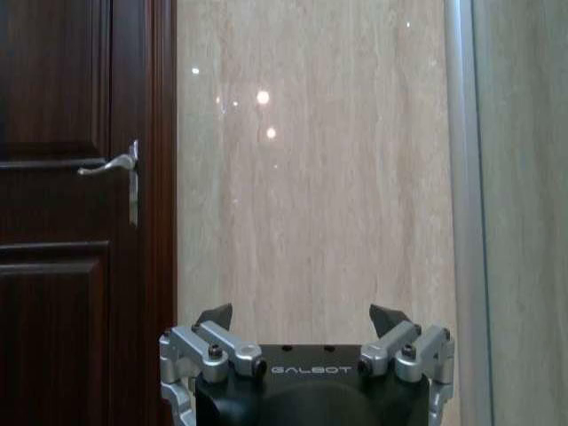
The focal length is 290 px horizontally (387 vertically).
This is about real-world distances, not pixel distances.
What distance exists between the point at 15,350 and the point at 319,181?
0.701m

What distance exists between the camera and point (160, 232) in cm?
50.5

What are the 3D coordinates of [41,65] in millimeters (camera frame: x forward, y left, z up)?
(635, 551, 257)

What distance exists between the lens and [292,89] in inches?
21.11

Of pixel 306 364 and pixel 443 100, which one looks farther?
pixel 443 100

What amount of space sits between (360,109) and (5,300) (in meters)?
0.805

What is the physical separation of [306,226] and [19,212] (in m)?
0.632

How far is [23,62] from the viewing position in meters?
0.635

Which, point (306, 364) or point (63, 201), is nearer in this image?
point (306, 364)

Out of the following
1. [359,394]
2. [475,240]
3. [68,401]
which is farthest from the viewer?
[68,401]

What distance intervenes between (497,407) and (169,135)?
680 millimetres

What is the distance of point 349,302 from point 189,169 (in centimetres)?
34.5

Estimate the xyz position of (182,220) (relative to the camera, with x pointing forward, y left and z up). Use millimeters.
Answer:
(525, 193, -3)

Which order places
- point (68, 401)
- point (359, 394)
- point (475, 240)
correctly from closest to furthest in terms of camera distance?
1. point (359, 394)
2. point (475, 240)
3. point (68, 401)

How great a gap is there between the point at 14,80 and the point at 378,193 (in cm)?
80.8

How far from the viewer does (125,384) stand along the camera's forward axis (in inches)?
23.97

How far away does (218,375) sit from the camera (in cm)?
12.2

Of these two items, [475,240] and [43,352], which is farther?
[43,352]

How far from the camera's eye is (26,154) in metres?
0.627

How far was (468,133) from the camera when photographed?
0.499 metres

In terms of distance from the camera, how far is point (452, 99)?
0.527 metres

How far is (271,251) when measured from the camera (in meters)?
0.522

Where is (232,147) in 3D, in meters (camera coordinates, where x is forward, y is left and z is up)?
(0.531, 0.102, 0.098)
